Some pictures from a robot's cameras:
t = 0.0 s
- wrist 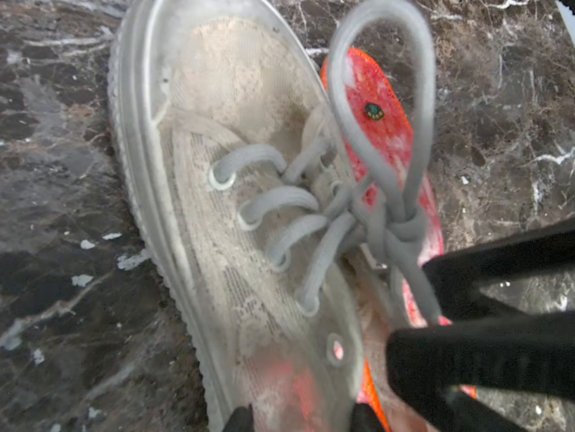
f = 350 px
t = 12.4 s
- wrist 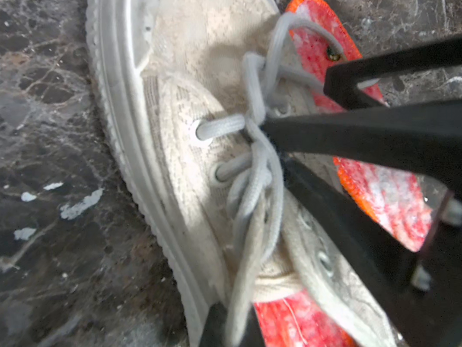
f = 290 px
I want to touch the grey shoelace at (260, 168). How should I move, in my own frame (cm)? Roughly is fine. 1 right / 4 up / 2 forward
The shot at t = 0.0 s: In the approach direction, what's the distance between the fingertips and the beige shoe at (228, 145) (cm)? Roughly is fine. 7
